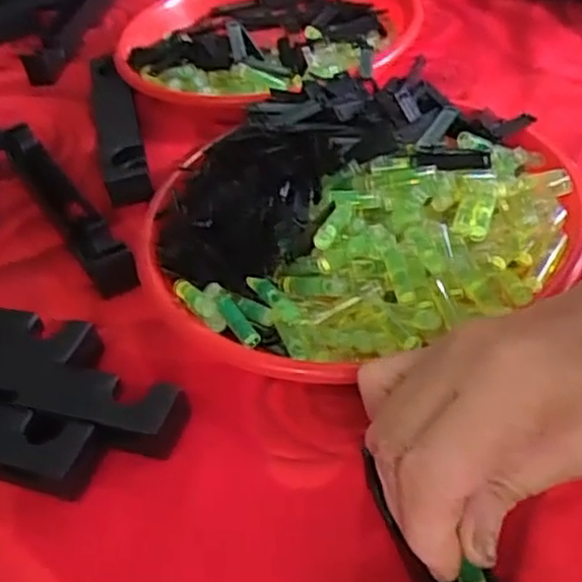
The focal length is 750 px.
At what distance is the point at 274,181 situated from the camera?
421 millimetres

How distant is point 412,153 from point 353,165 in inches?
1.39

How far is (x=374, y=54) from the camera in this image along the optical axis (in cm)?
57.1

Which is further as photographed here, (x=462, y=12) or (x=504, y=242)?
(x=462, y=12)

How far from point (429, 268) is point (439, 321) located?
0.119ft

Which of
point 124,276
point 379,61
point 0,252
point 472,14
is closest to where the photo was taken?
point 124,276

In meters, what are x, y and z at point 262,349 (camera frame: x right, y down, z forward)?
(-0.015, 0.030, 0.383)

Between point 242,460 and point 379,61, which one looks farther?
point 379,61

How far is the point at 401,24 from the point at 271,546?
1.577 feet

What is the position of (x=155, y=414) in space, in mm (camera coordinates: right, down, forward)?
(-64, 58, 352)

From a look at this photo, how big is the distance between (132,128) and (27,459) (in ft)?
0.886

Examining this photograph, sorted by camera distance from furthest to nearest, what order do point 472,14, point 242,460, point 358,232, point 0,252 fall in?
1. point 472,14
2. point 0,252
3. point 358,232
4. point 242,460

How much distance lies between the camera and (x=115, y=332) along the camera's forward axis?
0.434 meters

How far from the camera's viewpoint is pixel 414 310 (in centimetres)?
37.3

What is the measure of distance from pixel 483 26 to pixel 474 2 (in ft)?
0.191

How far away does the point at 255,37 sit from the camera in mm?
651

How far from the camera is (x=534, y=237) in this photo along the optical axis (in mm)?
404

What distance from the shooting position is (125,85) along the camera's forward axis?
0.597m

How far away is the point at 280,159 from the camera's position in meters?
0.428

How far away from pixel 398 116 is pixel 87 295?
0.218m

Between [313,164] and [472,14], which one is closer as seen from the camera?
[313,164]

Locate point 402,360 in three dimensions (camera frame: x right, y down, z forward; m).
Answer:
(0.044, 0.027, 0.292)

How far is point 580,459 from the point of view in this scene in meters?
0.250
